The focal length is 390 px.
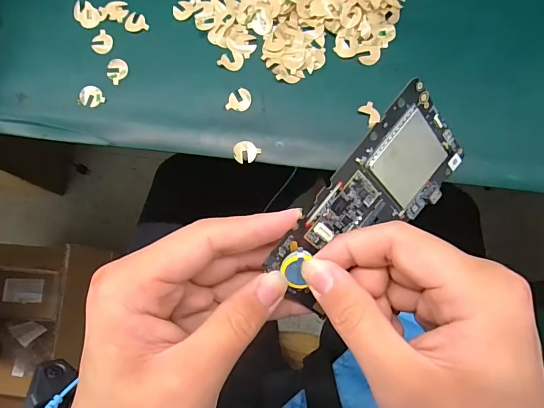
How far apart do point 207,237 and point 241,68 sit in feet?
0.59

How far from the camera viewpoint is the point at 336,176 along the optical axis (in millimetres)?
197

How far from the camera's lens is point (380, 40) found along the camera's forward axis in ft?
1.00

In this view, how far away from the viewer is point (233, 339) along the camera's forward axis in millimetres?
174

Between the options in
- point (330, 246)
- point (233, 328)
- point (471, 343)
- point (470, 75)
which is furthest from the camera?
point (470, 75)

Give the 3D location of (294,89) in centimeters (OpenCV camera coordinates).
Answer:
(1.7, -8.9, 30.4)

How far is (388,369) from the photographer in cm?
16.3

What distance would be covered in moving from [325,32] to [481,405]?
265 mm

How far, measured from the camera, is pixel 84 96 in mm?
309

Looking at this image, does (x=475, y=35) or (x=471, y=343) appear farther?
(x=475, y=35)

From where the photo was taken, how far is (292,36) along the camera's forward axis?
0.31m

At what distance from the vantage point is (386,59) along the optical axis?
11.94 inches

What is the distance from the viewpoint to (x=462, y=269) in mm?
162

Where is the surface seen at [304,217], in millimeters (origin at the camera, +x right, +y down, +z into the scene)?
(16, 7, 197)

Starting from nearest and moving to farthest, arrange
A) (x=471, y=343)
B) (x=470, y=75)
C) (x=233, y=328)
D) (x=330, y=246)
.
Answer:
(x=471, y=343)
(x=233, y=328)
(x=330, y=246)
(x=470, y=75)

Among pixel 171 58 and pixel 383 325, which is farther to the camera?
pixel 171 58

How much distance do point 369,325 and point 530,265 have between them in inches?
41.14

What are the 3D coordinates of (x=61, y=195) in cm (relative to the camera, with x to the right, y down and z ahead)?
(-56.7, -2.2, 102.5)

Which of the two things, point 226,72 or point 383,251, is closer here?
point 383,251

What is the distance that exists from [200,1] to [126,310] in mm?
267

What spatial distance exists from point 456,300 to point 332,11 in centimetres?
23.7

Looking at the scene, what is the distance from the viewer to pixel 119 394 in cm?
15.7

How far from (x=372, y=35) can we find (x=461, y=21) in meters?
0.07
